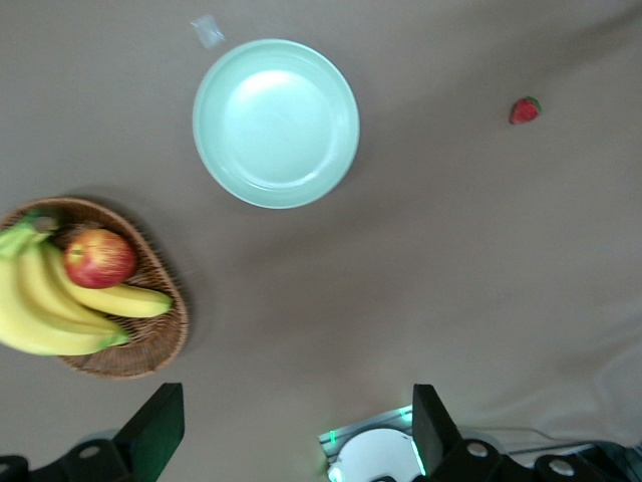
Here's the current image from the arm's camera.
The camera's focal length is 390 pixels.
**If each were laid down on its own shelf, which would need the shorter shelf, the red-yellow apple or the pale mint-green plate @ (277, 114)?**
The red-yellow apple

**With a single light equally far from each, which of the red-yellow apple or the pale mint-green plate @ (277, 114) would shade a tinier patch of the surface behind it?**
The red-yellow apple

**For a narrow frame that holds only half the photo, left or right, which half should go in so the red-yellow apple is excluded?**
Right

